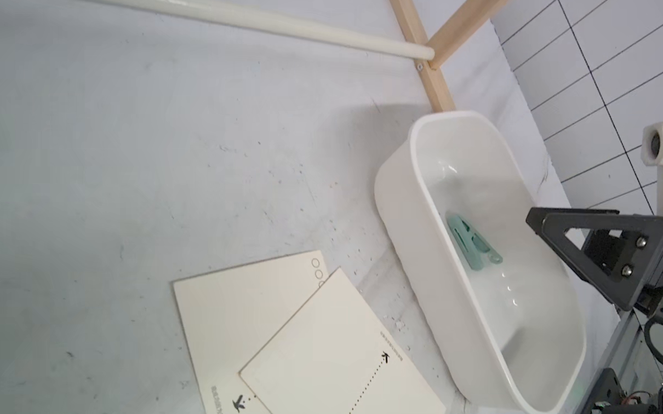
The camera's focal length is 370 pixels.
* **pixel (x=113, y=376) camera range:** 7.1 in.
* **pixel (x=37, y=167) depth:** 7.7 in.
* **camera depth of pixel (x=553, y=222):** 10.4 in.
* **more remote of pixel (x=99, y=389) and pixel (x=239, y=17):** Pixel (x=239, y=17).
